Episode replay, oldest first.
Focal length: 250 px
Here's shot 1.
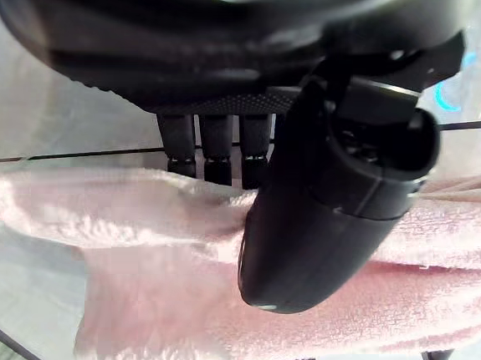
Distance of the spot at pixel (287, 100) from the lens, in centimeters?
7.1 cm

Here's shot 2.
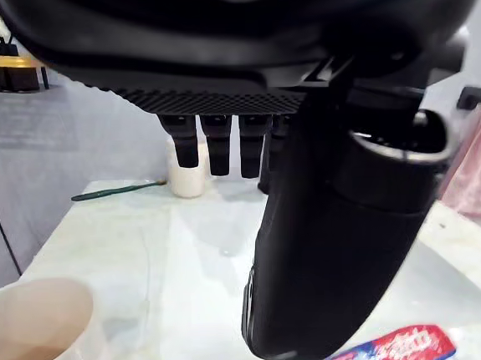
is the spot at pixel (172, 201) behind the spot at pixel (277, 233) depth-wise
Yes

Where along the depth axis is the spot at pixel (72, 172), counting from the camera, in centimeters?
59.3 cm

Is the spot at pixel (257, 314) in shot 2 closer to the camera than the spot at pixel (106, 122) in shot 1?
Yes

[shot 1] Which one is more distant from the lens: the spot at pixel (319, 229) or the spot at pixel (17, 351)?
The spot at pixel (17, 351)

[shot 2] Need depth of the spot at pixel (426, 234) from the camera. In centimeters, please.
47.2 cm

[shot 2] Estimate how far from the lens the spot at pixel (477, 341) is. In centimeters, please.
26.1 cm

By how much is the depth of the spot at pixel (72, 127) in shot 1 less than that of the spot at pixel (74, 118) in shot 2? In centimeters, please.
29.8 cm

